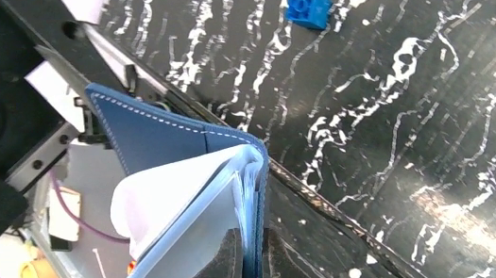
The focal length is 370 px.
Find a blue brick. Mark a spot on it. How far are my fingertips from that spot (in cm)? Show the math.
Where the fingertips would meet: at (254, 238), depth ~ 14.9 cm
Blue brick: at (309, 6), depth ~ 40.2 cm
Ahead = object depth - fingertip depth = 40.2 - 14.9 = 25.3 cm
Right of the fingertips ~ 5.7 cm
Down from the fingertips ~ -22.0 cm
Total distance = sqrt(ahead**2 + right**2 + down**2) = sqrt(25.3**2 + 5.7**2 + (-22.0)**2) = 34.0 cm
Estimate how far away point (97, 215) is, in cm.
77.6
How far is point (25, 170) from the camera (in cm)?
20.1
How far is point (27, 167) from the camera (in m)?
0.20
